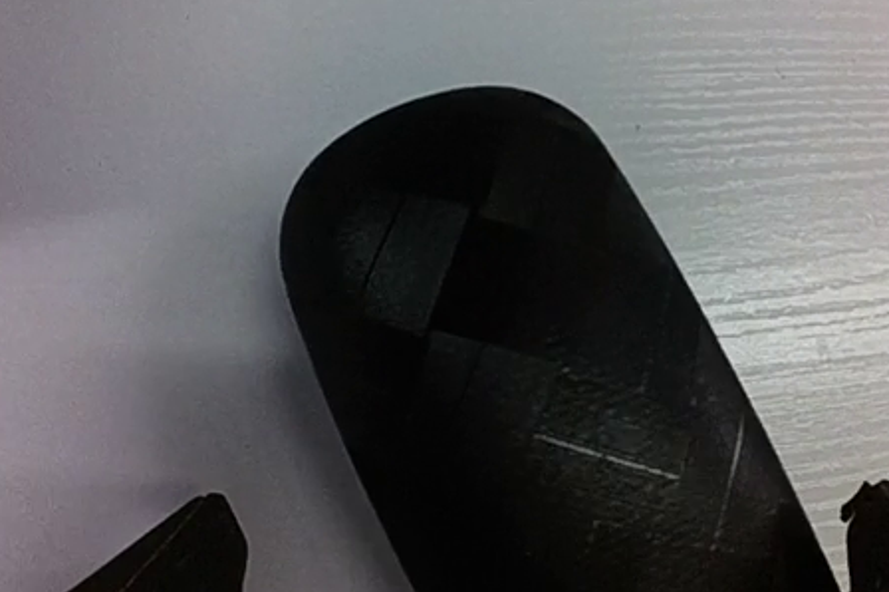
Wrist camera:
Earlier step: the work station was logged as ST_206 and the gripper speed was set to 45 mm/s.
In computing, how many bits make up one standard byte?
Eight bits
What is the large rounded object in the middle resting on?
The large dark object is resting on a pale, whitish surface.
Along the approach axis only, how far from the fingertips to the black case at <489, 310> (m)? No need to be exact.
0.02 metres from the fingertips.
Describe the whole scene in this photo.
A large black object with a rounded end and a faint checkered pattern lies at an angle on a pale surface with a streaky, wood-like texture on the right. Dark gripper tips poke in at the lower left and lower right corners. The picture is dim and a little grainy.
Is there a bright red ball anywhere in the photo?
No, there is no bright red ball in the photo.
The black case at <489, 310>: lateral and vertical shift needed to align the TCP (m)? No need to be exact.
It needs 0.01 metres left and 0.03 metres up.
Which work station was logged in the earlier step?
The work station logged was ST_206.
